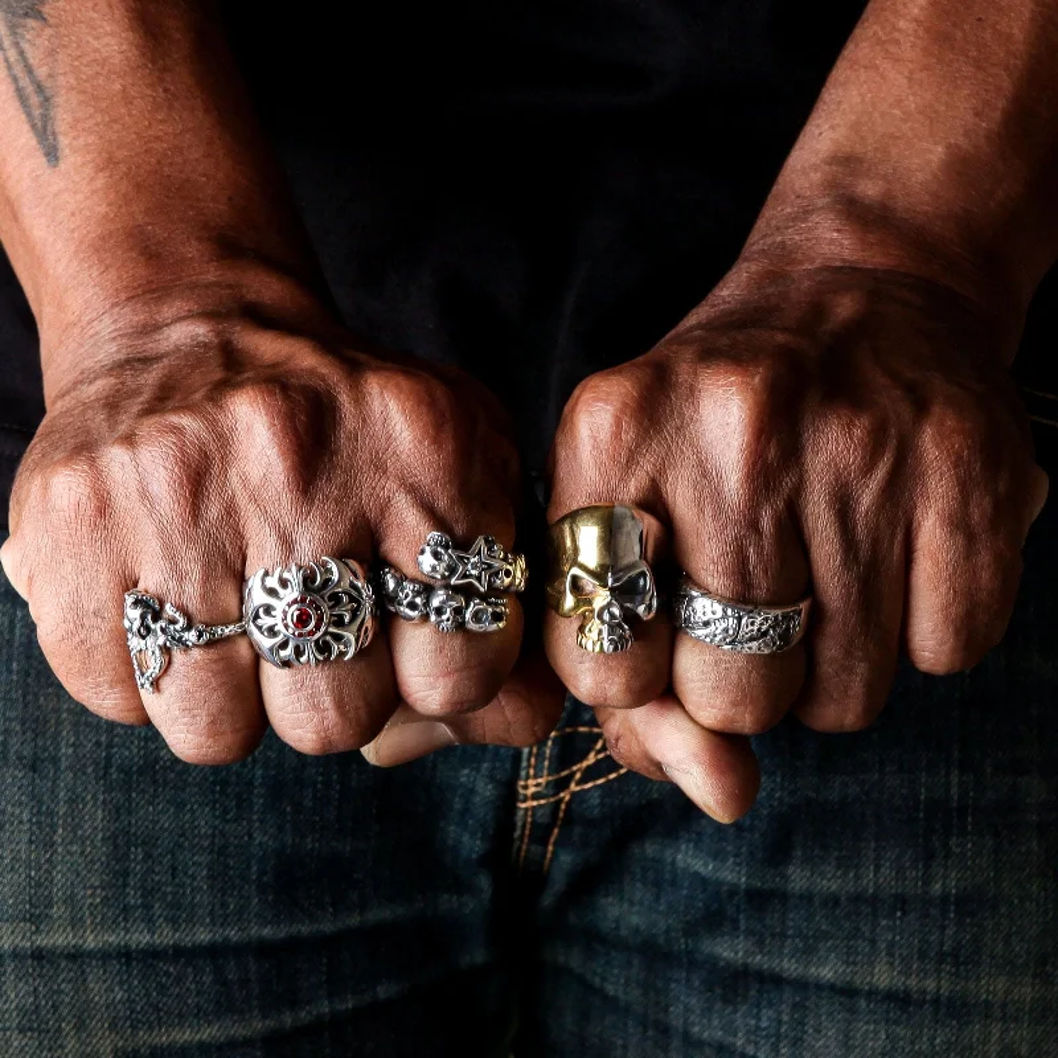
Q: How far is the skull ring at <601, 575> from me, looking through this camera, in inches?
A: ~11.5in
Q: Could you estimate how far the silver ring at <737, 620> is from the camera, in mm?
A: ~296mm
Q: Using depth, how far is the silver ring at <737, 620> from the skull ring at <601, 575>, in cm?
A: ~2.6cm
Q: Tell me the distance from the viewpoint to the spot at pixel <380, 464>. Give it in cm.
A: ~29.5cm
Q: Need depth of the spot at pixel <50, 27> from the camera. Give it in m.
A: ~0.333m
